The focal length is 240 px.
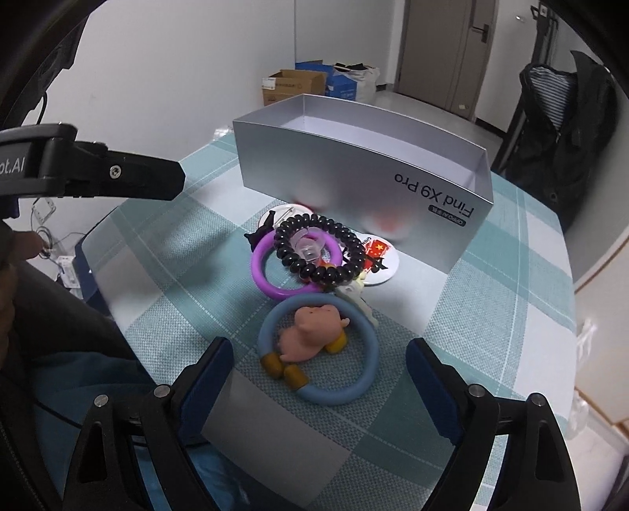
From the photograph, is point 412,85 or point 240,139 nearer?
point 240,139

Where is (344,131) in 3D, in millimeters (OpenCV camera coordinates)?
(23, -137, 205)

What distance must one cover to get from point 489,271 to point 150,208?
0.960 feet

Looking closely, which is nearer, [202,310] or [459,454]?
[459,454]

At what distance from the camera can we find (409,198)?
0.125 m

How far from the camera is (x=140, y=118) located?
1.857 feet

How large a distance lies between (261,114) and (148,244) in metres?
0.139

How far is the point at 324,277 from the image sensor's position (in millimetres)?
119

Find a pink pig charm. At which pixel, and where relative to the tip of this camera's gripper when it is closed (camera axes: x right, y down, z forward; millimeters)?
(314, 334), offset (-4, -9, -25)

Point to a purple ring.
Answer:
[259,271]

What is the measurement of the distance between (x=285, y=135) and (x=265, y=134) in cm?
1.8

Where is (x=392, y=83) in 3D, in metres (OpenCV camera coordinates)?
(0.721, -1.907, 1.819)

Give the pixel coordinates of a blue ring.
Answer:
[372,346]

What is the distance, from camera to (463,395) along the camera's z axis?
65mm

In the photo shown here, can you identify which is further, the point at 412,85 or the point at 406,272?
the point at 412,85

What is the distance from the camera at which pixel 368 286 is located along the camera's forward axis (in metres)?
0.140

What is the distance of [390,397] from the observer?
0.104m

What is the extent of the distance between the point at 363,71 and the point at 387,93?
1.021m

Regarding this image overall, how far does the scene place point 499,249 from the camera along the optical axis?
165mm

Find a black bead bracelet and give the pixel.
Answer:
(349,271)

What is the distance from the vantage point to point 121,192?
0.225 ft
